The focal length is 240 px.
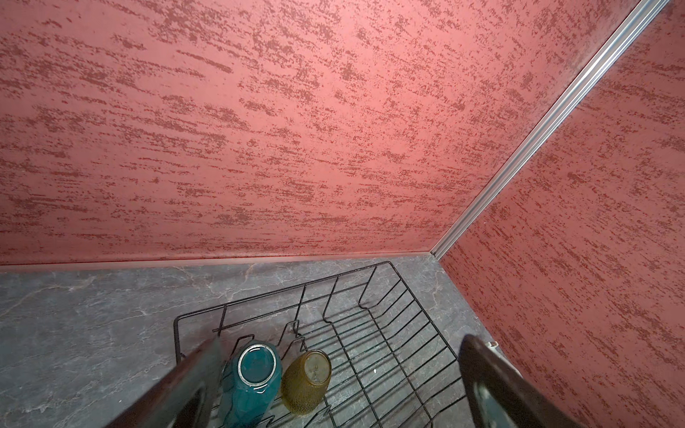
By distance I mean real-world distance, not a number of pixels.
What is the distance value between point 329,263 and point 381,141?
34.4cm

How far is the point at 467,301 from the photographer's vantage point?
87.4cm

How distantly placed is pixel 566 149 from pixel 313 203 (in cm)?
70.3

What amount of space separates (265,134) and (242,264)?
0.301m

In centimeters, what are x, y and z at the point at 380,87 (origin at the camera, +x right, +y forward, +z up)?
(7.3, 43.1, 20.9)

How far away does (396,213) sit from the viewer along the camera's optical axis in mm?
712

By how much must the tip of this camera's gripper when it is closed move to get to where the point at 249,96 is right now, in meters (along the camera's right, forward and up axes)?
(-0.138, 0.271, 0.215)

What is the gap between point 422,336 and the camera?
63.1 cm

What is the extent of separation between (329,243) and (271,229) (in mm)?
183

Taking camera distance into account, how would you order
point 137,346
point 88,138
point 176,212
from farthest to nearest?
point 176,212 > point 137,346 > point 88,138

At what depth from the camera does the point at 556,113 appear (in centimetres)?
65.9

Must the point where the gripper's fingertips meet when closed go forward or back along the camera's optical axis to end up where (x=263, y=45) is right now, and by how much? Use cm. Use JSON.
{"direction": "forward", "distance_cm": 23.5}

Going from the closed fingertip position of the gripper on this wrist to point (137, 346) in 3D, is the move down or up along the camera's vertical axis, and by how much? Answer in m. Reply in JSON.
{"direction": "down", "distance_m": 0.151}

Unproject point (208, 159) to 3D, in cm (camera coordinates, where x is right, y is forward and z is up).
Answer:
(-22.4, 40.9, 8.4)

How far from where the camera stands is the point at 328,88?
0.399m

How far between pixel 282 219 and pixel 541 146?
2.514ft

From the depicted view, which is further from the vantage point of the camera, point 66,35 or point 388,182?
point 388,182

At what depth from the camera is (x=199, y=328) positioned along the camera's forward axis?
43.6cm

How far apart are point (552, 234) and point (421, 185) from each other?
39.5cm

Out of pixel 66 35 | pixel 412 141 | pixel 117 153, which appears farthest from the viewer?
pixel 412 141

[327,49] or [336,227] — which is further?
[336,227]

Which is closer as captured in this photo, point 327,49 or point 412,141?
point 327,49

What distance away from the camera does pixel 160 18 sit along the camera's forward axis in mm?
280

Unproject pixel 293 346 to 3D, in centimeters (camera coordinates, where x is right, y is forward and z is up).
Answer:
(-9.3, 48.1, -25.1)

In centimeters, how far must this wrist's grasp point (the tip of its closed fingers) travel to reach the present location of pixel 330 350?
46.8

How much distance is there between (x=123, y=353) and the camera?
0.369m

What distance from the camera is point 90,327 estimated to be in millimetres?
376
